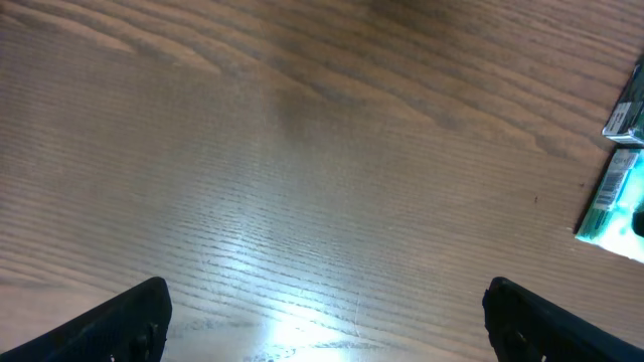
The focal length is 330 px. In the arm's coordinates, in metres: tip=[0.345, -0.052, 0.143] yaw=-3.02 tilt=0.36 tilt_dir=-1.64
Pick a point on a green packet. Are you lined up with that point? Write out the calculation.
Green packet: at (611, 225)
Going straight down, the gripper lands at: (309, 204)
Gap right in the image ≈ 0.217 m
Gap up in the image ≈ -0.011 m
Image right, in the arm's axes = (cos(yaw), sin(yaw)) = (cos(-3.02), sin(-3.02)) = (-0.993, -0.121)
Image up, in the arm's axes = (-sin(yaw), cos(yaw)) = (0.121, -0.993)
Move = gap right * image right + gap up * image up = 0.217 * (-0.993, -0.121) + (-0.011) * (0.121, -0.993) = (-0.217, -0.015) m
New position = tip + move = (0.345, -0.052) + (-0.217, -0.015) = (0.128, -0.067) m
Length of the move = sqrt((-0.217)^2 + (-0.015)^2) = 0.218 m
Lined up (within 0.02 m)? 0.218 >= 0.02, so no
